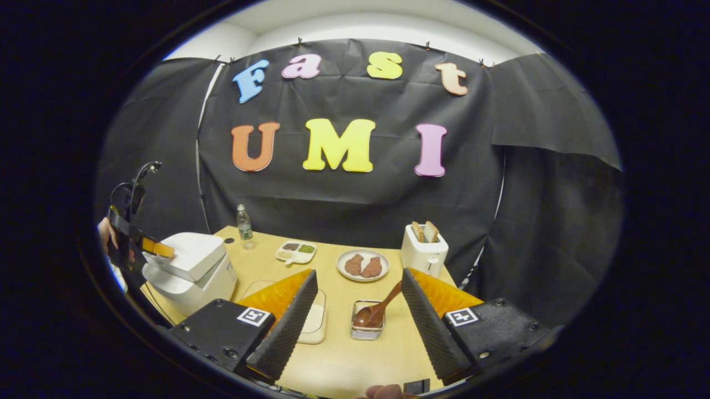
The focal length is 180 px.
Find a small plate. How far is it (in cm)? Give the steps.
Pixel: (368, 254)
Opposite edges: (336, 265), (389, 265)
Span in pixels = 389 − 336 = 53 px
True span ≈ 20.0 cm
Depth = focal length × true span ÷ span in pixels = 180 × 20.0 ÷ 53 = 67.9 cm
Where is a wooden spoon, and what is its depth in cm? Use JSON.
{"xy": [368, 317], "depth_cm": 32.4}
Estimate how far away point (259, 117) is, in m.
0.780
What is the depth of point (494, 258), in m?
0.760
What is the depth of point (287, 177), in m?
0.882
